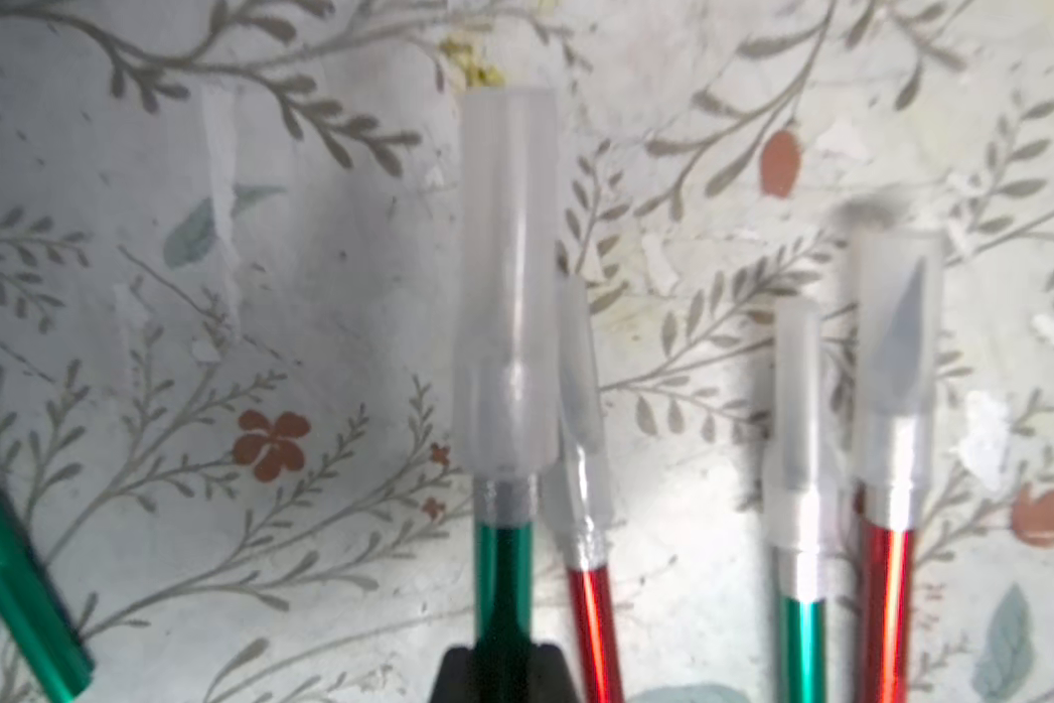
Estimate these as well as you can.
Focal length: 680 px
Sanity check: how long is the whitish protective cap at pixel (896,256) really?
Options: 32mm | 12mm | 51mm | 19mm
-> 51mm
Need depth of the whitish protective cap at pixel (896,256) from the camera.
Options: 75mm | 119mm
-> 119mm
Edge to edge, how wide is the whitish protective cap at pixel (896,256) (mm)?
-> 14mm
